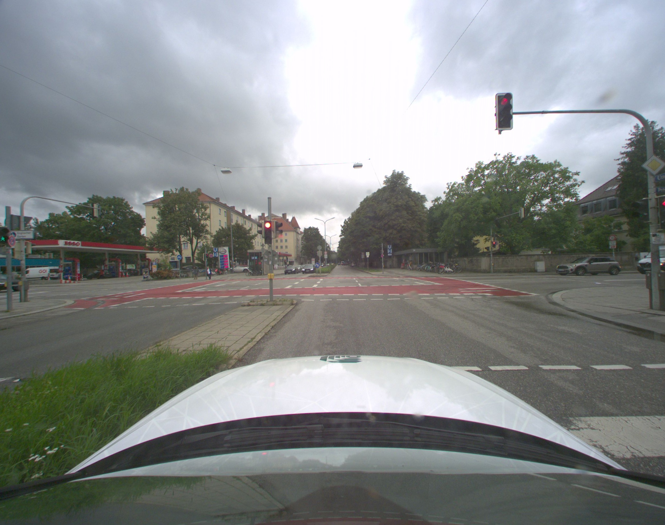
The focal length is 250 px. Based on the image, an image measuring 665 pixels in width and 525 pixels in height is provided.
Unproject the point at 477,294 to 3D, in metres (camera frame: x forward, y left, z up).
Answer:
(10.85, -6.10, -1.46)

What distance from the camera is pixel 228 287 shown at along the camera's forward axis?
18.1 metres

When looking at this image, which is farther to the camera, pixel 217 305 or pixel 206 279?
pixel 206 279

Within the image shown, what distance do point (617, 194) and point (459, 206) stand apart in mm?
25146

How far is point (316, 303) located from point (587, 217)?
4837cm

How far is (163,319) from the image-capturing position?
751cm

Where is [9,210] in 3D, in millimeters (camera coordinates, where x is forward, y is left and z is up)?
(9412, 12383, 1884)

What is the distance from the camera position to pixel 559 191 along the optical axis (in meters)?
24.2

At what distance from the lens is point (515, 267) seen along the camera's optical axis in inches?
1035

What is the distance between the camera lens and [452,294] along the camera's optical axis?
11178mm

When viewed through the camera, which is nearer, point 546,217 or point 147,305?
point 147,305

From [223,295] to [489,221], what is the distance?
91.8ft

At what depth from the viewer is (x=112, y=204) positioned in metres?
60.7

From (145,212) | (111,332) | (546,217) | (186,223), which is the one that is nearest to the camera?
(111,332)

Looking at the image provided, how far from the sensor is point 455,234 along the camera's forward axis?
30.9 meters

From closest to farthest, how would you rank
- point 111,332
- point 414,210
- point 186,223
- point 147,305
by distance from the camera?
point 111,332 < point 147,305 < point 186,223 < point 414,210

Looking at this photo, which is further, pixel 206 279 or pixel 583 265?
pixel 206 279

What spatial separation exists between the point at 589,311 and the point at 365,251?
42591 millimetres

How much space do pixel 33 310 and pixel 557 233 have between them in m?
38.6

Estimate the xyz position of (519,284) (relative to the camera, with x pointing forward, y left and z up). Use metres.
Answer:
(14.53, -10.62, -1.38)

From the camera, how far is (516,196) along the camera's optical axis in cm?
2394

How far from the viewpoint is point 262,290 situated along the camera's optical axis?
49.5ft

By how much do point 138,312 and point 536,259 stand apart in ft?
109
